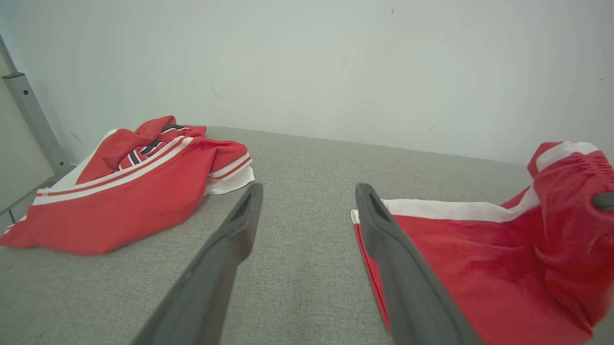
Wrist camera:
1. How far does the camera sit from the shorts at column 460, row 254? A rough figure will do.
That's 0.22 meters.
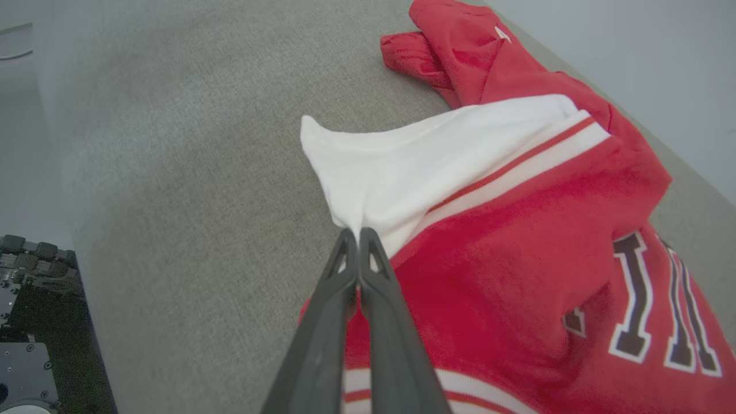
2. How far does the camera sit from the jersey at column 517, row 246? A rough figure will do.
That's 0.12 meters.
